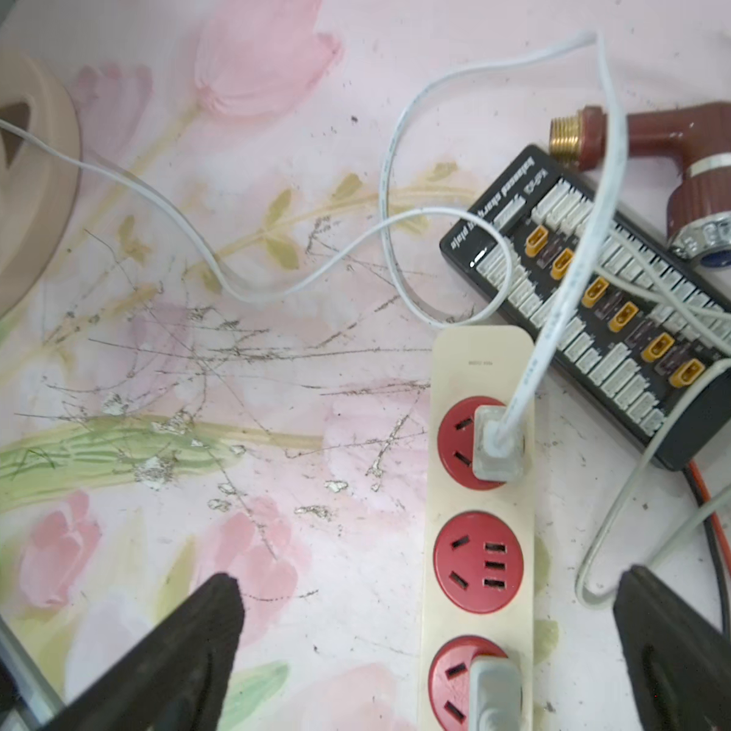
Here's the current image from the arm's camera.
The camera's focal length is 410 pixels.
What forward distance along the gripper's pointing direction separates the fingertips from the power strip at pixel (480, 519)? No need to be exact. Answer in a sentence.
Answer: In the gripper's forward direction, the gap from the tips to the power strip at pixel (480, 519) measures 0.06 m.
Is the gripper lined up with the power strip at pixel (480, 519) to within 0.04 m?
Answer: Nope
